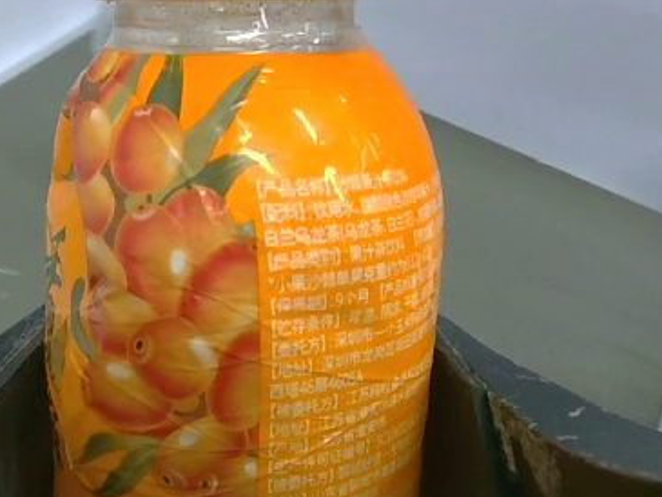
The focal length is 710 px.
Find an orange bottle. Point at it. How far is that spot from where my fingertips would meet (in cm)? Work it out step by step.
Where the fingertips would meet: pixel (236, 310), depth ~ 14.9 cm
Orange bottle: pixel (245, 227), depth ~ 8.1 cm
Forward = object depth - fingertip depth = 8.1 - 14.9 = -6.8 cm
Right of the fingertips ~ 0.1 cm
Down from the fingertips ~ -1.8 cm
Total distance = sqrt(forward**2 + right**2 + down**2) = sqrt((-6.8)**2 + 0.1**2 + (-1.8)**2) = 7.0 cm
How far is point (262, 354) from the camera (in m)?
0.083
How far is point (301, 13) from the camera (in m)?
0.088
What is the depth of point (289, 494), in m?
0.088
